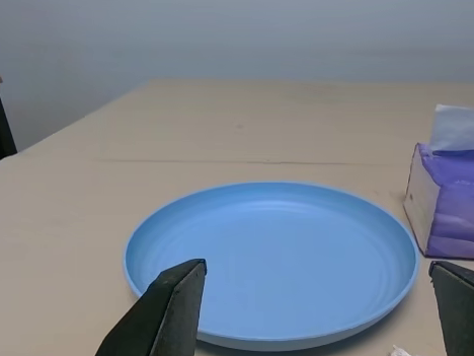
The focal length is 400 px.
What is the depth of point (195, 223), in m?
0.31
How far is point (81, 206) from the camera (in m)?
0.36
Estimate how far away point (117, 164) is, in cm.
46.0
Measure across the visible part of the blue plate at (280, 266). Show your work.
True size ≈ 17.6 cm
Endpoints: (125, 266), (417, 266)
Size in pixels = 417 − 125 = 292 px
